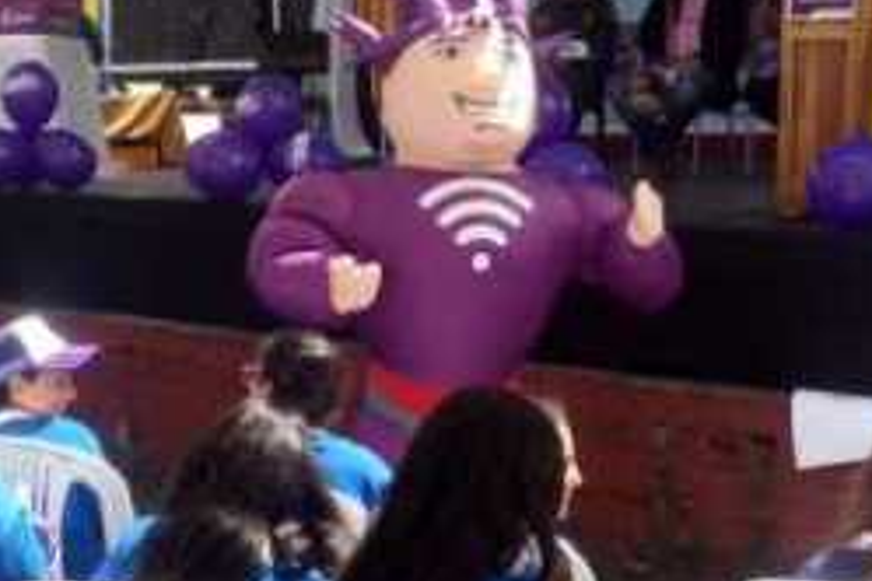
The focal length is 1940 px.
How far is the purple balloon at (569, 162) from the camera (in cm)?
544.9
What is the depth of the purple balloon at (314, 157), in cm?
686.7
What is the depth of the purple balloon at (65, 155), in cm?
771.9
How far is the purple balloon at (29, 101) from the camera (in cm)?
773.4
